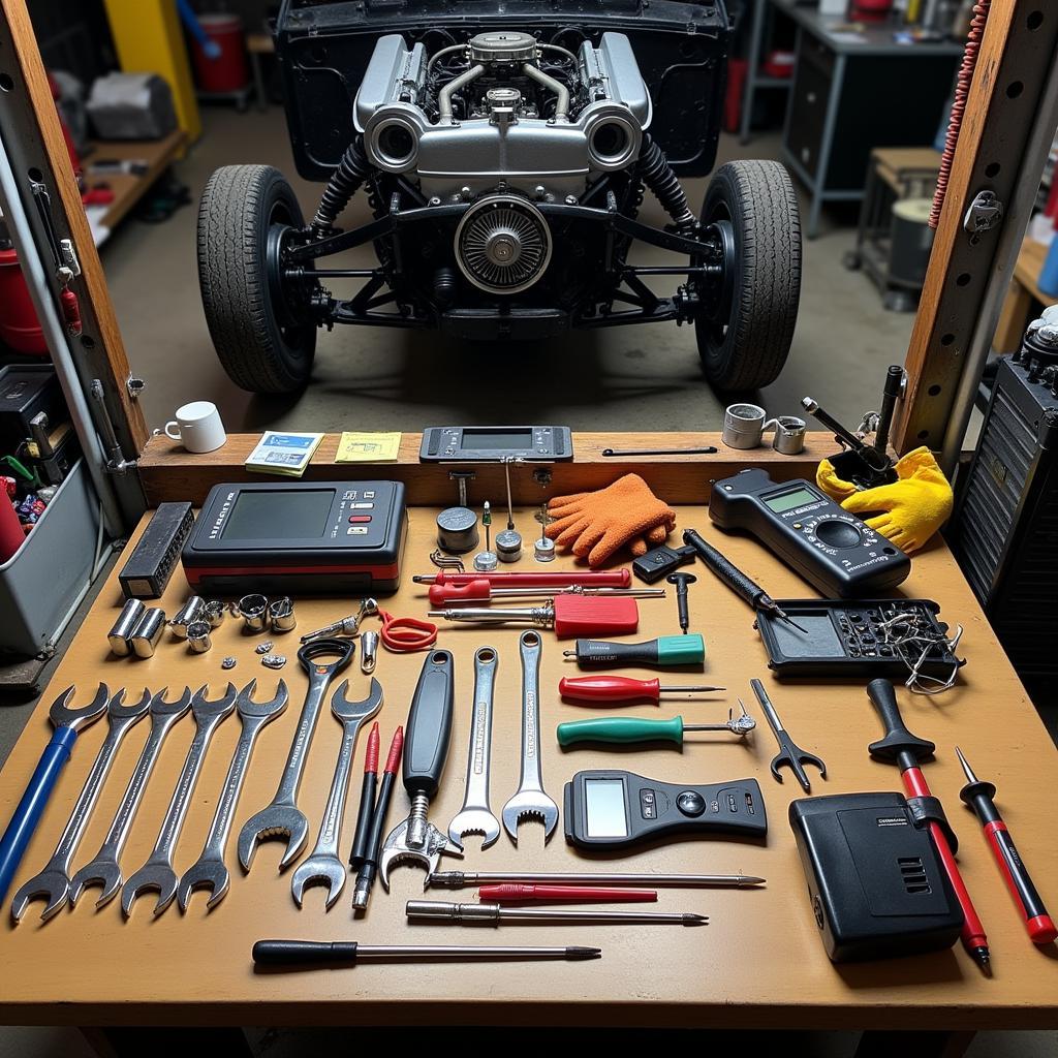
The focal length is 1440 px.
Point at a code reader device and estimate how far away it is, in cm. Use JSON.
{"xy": [299, 538], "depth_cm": 149.9}
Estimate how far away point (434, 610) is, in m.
1.495
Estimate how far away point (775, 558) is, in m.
1.552
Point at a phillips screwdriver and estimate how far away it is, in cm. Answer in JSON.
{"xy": [399, 954], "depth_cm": 116.9}
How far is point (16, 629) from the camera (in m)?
1.667
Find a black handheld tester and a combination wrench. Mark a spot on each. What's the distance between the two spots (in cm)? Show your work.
Black handheld tester: pixel (657, 810), depth ≈ 126.0 cm
Combination wrench: pixel (81, 814), depth ≈ 128.0 cm
Difference in the image plane ≈ 51.0 cm
Depth difference = 128.0 − 126.0 = 2.0 cm
Total distance = √(difference in the image plane² + depth difference²) = √(51.0² + 2.0²) = 51.0 cm
